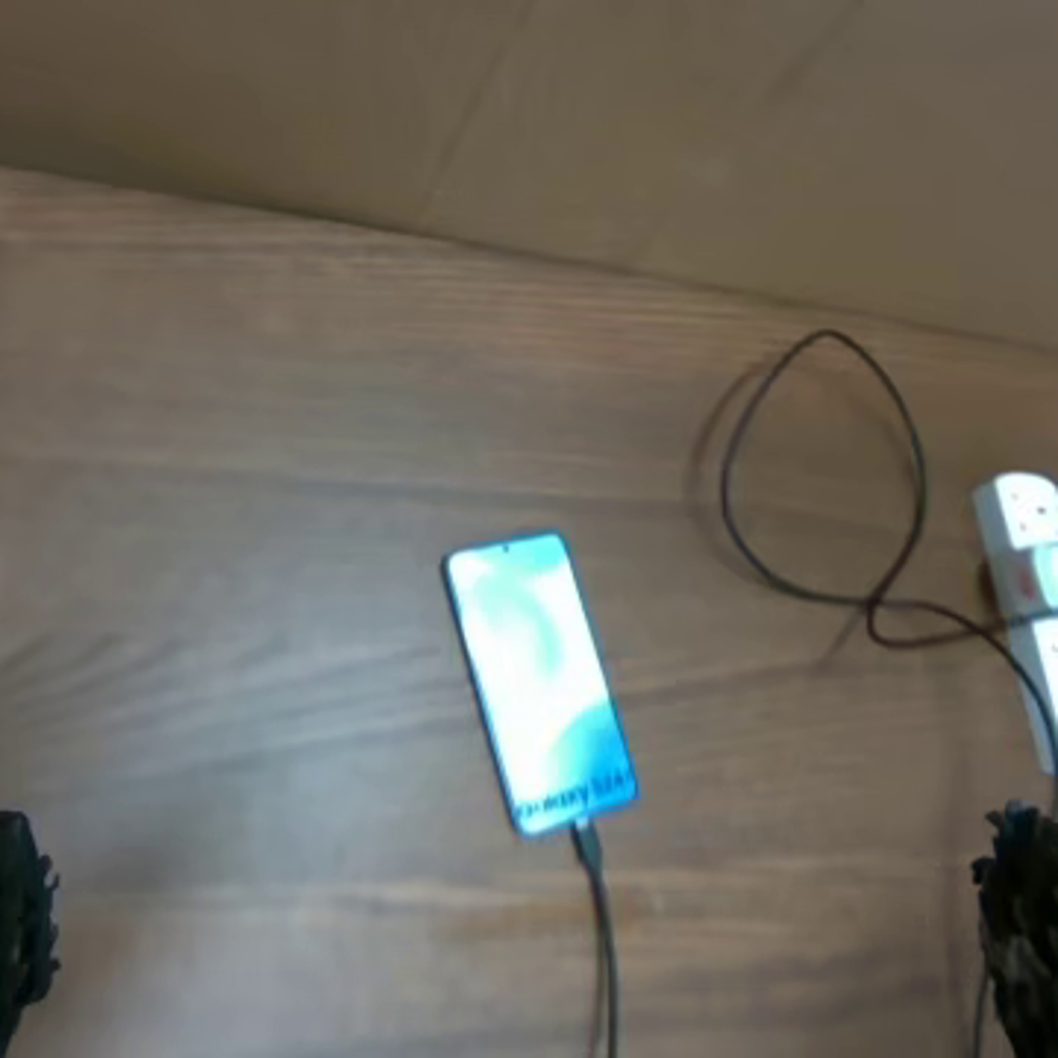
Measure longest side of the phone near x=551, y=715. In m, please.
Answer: 0.157 meters end to end.
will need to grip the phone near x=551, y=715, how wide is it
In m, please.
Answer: Just about 0.071 meters.
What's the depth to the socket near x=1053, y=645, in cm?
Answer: Looks like 64.2 centimeters.
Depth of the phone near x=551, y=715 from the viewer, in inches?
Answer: The camera is 20.6 inches from the phone near x=551, y=715.
